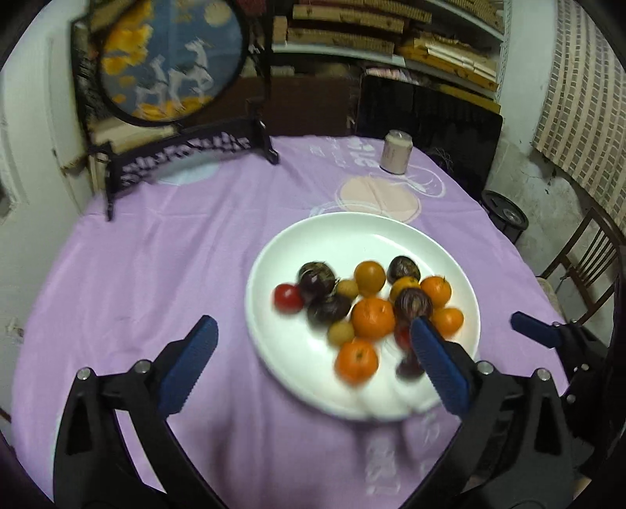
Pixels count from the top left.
Which of the white plate seen at (x=352, y=231) or pixel (x=214, y=164) is the shorter distance from the camera? Answer in a sentence.

Between the white plate seen at (x=352, y=231) and pixel (x=214, y=164), the lens is nearest to the white plate seen at (x=352, y=231).

What's farther from the viewpoint: pixel (x=135, y=158) or pixel (x=309, y=113)? Answer in a sentence.

Of pixel (x=135, y=158) and pixel (x=309, y=113), the more distant from the viewpoint is pixel (x=309, y=113).

Now find how far pixel (x=214, y=164) is from the white plate seen at (x=352, y=231). A rough figure will do. Answer in a sentence.

The distance separating the white plate seen at (x=352, y=231) and pixel (x=214, y=164) is roughly 36 cm.

What is the depth value of pixel (x=319, y=298)? A rough figure will do. Answer in a sentence.

The camera's distance to pixel (x=319, y=298) comes out to 22 cm.

How far off is pixel (x=425, y=202) from whoever took this picture? A rough figure will do. Answer in a sentence.

The scene depth at pixel (x=425, y=202) is 42 cm.

Give the depth of pixel (x=501, y=320) relative to the camera. A rough figure will do. Answer in a sentence.

Along the camera's viewing axis, pixel (x=501, y=320) is 24 cm out.

